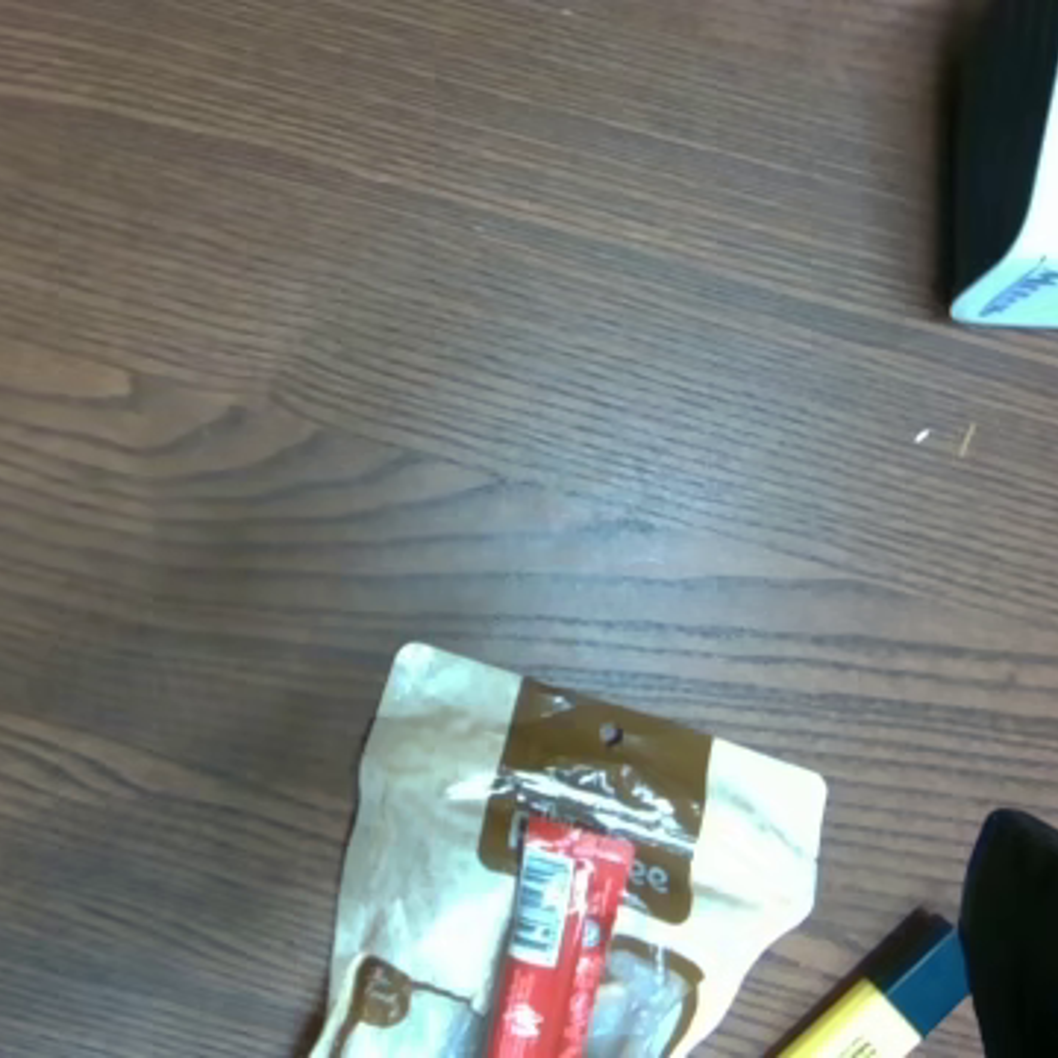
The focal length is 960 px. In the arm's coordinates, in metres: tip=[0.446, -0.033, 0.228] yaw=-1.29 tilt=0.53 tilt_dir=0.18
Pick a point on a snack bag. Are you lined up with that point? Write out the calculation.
Snack bag: at (498, 750)
Where the gripper would land: (399, 678)
Error right in the image ≈ 0.033 m
Error up in the image ≈ -0.023 m
Image right, in the arm's axes = (cos(yaw), sin(yaw)) = (cos(-1.29), sin(-1.29)) = (0.277, -0.961)
Image up, in the arm's axes = (-sin(yaw), cos(yaw)) = (0.961, 0.277)
Move = error right * image right + error up * image up = 0.033 * (0.277, -0.961) + (-0.023) * (0.961, 0.277) = (-0.013, -0.038) m
New position = tip + move = (0.446, -0.033) + (-0.013, -0.038) = (0.433, -0.071) m
Length of the move = sqrt((-0.013)^2 + (-0.038)^2) = 0.040 m
Lined up (within 0.02 m)? 0.040 >= 0.02, so no
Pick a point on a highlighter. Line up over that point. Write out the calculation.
Highlighter: at (900, 997)
Where the gripper would land: (399, 678)
Error right in the image ≈ 0.167 m
Error up in the image ≈ -0.103 m
Image right, in the arm's axes = (cos(yaw), sin(yaw)) = (cos(-1.29), sin(-1.29)) = (0.277, -0.961)
Image up, in the arm's axes = (-sin(yaw), cos(yaw)) = (0.961, 0.277)
Move = error right * image right + error up * image up = 0.167 * (0.277, -0.961) + (-0.103) * (0.961, 0.277) = (-0.053, -0.189) m
New position = tip + move = (0.446, -0.033) + (-0.053, -0.189) = (0.393, -0.222) m
Length of the move = sqrt((-0.053)^2 + (-0.189)^2) = 0.196 m
Already lined up (within 0.02 m)? 0.196 >= 0.02, so no
